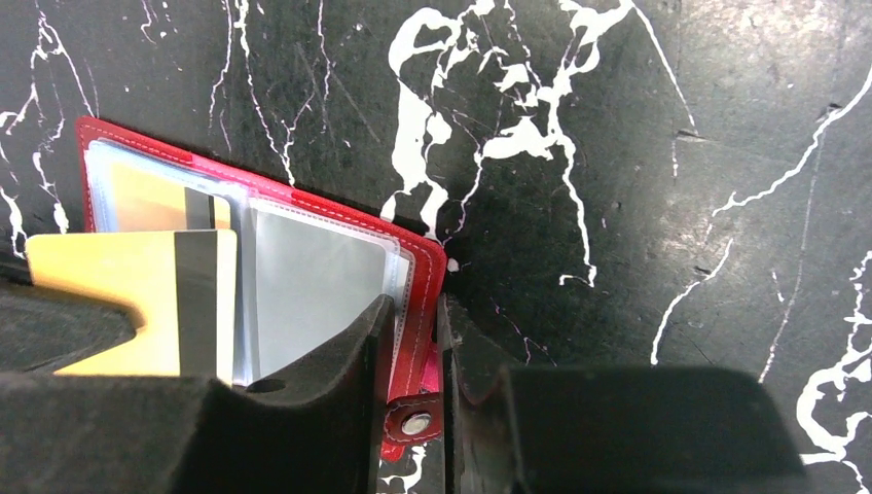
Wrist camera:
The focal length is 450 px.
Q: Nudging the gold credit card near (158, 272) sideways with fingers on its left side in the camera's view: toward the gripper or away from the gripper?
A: toward the gripper
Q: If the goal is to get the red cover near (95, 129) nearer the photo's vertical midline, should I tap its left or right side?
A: left
